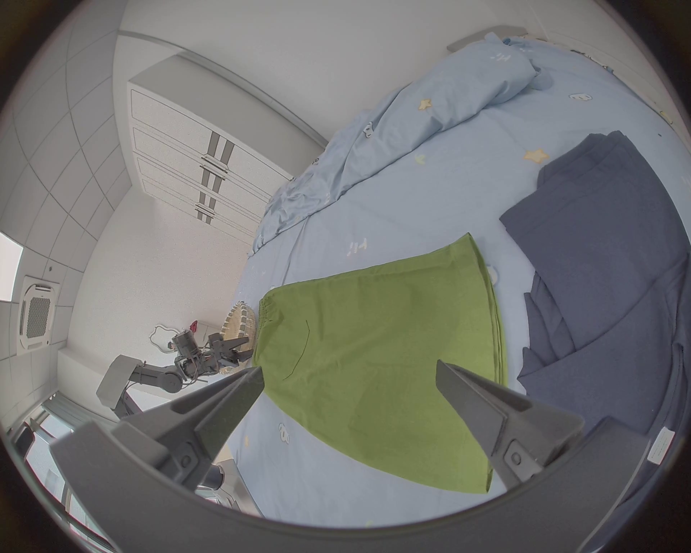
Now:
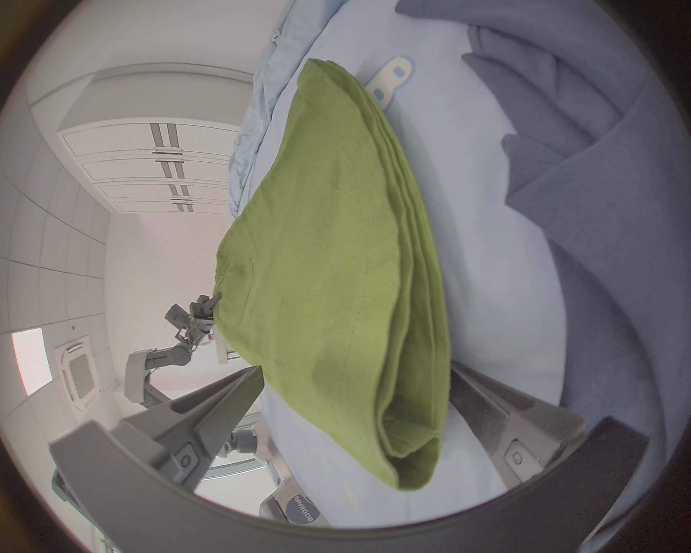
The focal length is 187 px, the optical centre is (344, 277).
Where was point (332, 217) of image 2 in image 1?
[432, 351]
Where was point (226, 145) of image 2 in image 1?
[269, 184]
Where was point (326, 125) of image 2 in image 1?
[433, 281]
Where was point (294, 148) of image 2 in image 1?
[401, 280]
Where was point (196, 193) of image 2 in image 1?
[221, 211]
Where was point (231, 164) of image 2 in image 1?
[274, 208]
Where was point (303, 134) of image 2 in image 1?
[411, 275]
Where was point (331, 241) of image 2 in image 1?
[430, 365]
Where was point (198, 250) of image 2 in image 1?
[199, 262]
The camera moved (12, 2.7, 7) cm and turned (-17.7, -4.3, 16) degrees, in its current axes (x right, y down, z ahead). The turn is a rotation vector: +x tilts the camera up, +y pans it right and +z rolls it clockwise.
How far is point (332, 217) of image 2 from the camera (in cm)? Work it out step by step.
In image 1: (432, 351)
Lens distortion: too large to triangulate
Depth by eye ≈ 10.6 cm
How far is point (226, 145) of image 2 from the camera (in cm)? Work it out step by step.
In image 1: (269, 184)
Lens distortion: too large to triangulate
Depth by eye ≈ 101.1 cm
